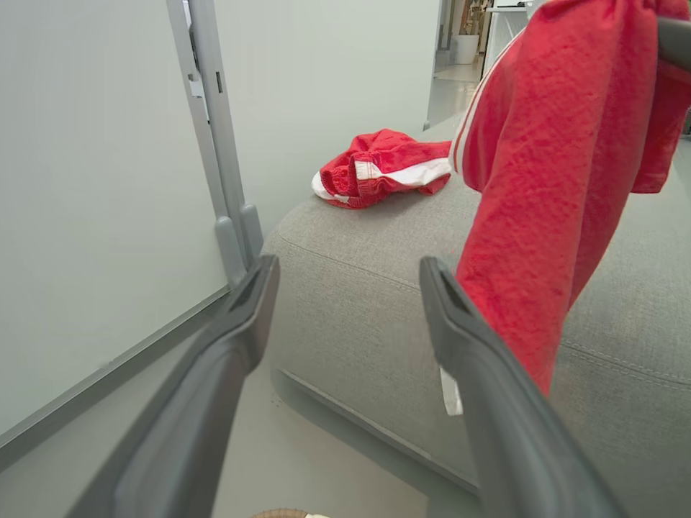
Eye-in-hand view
Q: Which is at a greater distance from the camera, the point at 276,384 or the point at 98,239?
A: point at 276,384
Q: The point at 126,108 — depth? (Unit: cm) Digits only.
A: 53.6
Q: In three-dimensional space, how far apart are the point at 88,274 and the point at 126,108? (Unit: cm) Digits only.
A: 27.2
Q: Find the distance between the point at 160,136 and the camera. (Unit: cm) Digits only.
A: 59.2
Q: Which is at a greater distance from the camera, the point at 365,236 or the point at 88,274?
A: point at 88,274
